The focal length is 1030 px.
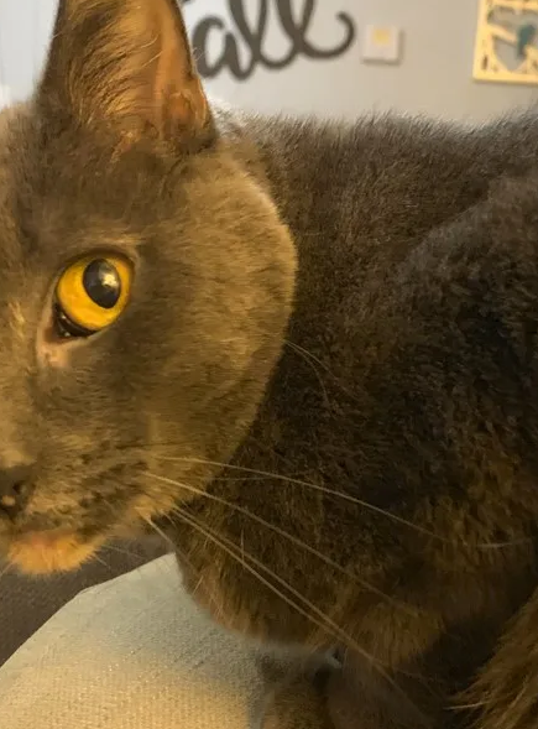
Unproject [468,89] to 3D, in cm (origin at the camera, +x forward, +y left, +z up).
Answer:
(318, -62, 85)

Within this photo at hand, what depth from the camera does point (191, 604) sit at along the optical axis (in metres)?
0.85

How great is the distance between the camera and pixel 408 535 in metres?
0.59

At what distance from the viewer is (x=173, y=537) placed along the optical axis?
71cm

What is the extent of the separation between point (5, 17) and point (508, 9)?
1.56 meters

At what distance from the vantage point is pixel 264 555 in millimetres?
660

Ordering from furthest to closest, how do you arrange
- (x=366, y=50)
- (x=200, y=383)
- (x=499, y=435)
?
(x=366, y=50), (x=200, y=383), (x=499, y=435)

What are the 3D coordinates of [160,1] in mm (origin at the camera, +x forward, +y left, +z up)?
(669, 69, 232)

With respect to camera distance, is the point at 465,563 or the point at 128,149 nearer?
the point at 465,563

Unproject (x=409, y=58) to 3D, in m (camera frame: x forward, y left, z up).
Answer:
(3.20, -0.44, 0.94)

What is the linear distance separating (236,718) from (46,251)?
1.10 ft

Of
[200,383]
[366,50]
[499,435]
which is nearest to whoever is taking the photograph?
[499,435]

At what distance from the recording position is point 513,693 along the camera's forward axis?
1.84 feet

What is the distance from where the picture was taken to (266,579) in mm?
660

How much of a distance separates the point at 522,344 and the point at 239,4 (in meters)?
2.84

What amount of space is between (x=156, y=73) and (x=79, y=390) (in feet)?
0.71

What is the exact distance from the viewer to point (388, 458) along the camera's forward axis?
591mm

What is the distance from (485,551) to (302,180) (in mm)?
314

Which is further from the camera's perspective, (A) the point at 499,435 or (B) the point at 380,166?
(B) the point at 380,166

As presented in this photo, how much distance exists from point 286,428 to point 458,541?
5.5 inches

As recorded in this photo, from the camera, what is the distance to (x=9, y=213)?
2.13ft

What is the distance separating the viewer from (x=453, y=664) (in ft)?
2.09

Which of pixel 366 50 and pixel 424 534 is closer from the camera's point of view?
pixel 424 534
